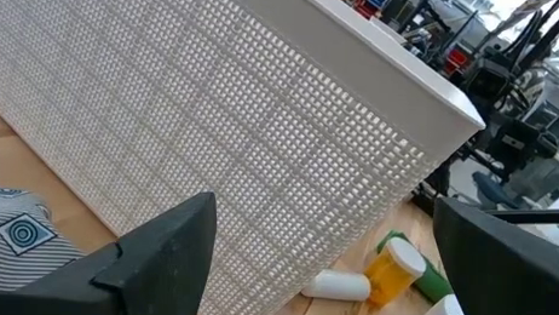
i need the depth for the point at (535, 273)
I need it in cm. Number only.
6.7
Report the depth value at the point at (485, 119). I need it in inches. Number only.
21.7
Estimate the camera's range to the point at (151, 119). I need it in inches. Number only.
9.7
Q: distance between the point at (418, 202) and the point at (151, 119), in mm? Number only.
610
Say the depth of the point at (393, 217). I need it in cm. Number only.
62.6
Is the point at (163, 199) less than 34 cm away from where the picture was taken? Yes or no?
yes
